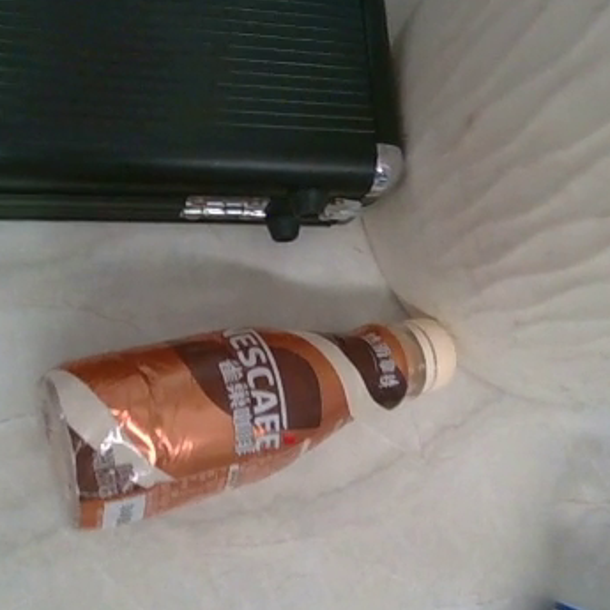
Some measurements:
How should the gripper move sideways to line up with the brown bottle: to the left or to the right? Left
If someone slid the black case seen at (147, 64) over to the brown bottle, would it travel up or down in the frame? Down
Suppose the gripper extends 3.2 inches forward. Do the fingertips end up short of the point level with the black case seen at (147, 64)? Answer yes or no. Yes
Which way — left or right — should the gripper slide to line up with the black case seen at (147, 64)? Left
